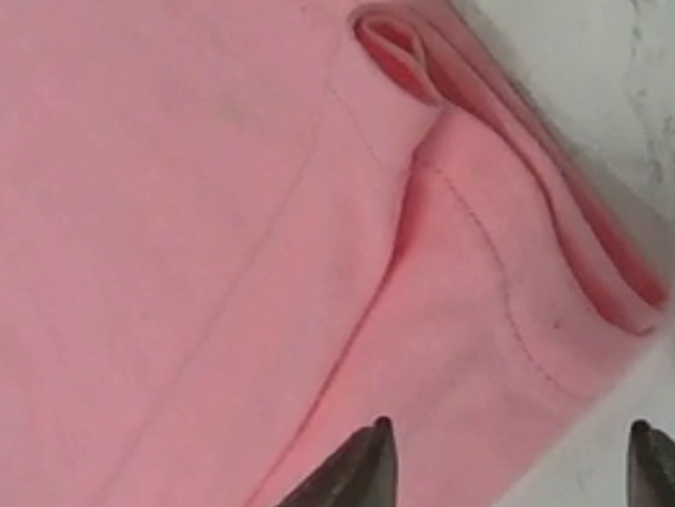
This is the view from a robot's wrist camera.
What is the depth value of pixel <440, 371>? Roughly is fine.
Approx. 22 centimetres

What is the depth value of pixel <557, 443>? Roughly is fine.
Approx. 20 centimetres

What is the depth value of pixel <262, 50>? Roughly is fine.
Approx. 26 centimetres

What is the depth value of pixel <596, 433>? Roughly is fine.
Approx. 19 centimetres

What is the depth value of pixel <151, 192>? Roughly is fine.
Approx. 29 centimetres

